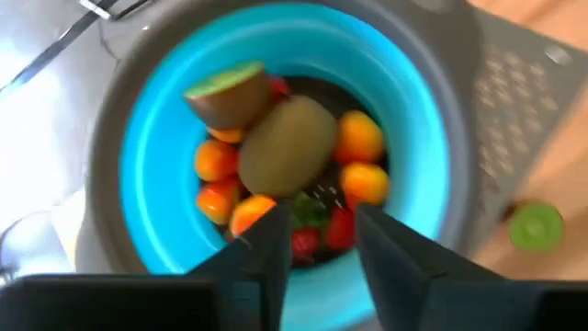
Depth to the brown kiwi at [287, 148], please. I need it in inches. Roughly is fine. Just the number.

7

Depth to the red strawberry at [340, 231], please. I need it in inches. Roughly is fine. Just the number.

7

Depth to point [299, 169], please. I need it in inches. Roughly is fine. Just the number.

7

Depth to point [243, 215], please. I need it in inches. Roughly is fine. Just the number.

7

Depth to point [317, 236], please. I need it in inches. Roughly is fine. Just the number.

7

